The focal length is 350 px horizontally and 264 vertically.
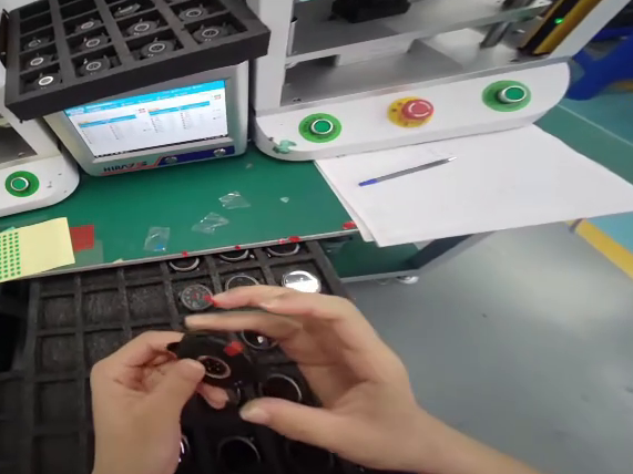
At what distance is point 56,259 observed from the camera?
1.456 ft

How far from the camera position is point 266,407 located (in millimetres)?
192

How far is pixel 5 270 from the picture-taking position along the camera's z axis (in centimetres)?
42.4

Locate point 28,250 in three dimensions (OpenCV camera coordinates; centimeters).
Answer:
(-40.6, 4.9, 44.2)

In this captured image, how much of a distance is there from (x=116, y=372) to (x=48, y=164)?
1.434ft

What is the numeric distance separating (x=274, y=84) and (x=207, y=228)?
0.928 feet

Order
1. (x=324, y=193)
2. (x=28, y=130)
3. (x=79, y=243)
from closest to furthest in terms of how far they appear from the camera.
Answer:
1. (x=28, y=130)
2. (x=79, y=243)
3. (x=324, y=193)

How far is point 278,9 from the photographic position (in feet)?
1.152

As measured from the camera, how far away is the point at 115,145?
17.90 inches

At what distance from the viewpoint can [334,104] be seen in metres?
0.566

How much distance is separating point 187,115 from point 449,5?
16.61 inches

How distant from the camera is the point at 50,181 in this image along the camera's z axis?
456 millimetres

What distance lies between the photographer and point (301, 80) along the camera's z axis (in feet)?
1.858

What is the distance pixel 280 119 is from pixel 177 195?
21.9 cm

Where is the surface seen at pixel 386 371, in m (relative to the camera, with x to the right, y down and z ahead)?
(0.026, 0.082, 0.225)

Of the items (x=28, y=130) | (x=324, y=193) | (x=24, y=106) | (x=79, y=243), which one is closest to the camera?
(x=24, y=106)

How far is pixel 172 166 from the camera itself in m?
0.554

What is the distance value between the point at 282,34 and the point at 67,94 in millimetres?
255

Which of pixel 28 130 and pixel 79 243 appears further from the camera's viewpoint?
pixel 79 243

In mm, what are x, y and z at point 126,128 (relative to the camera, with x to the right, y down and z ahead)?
(-239, -196, 431)

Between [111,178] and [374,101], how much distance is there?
43.2 centimetres
